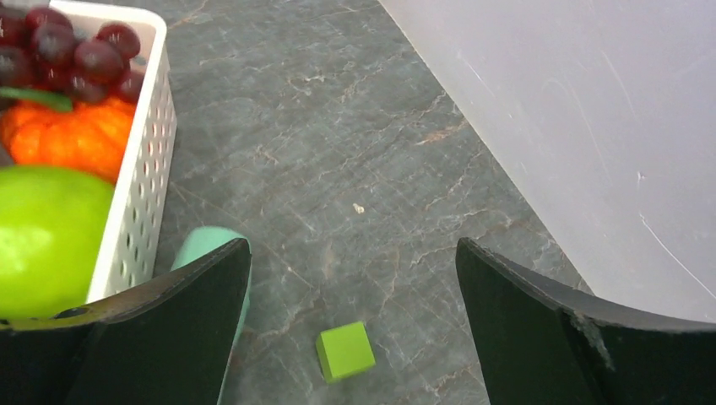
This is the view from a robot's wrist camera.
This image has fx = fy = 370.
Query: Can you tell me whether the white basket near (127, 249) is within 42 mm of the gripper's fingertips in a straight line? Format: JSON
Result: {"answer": false}
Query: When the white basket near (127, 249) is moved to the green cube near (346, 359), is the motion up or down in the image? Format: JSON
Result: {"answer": "down"}
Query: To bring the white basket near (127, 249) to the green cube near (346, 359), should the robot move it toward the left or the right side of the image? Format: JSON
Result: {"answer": "right"}
